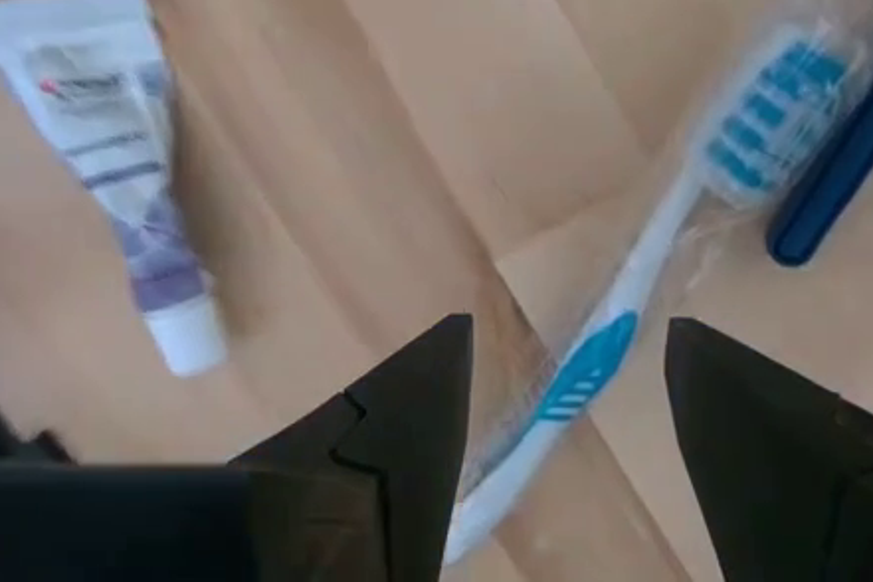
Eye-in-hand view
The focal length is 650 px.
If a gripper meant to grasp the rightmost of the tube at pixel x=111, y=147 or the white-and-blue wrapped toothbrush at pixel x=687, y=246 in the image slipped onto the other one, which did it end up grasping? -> the tube
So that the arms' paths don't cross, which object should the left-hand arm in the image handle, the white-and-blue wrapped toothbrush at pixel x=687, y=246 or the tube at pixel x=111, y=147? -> the tube
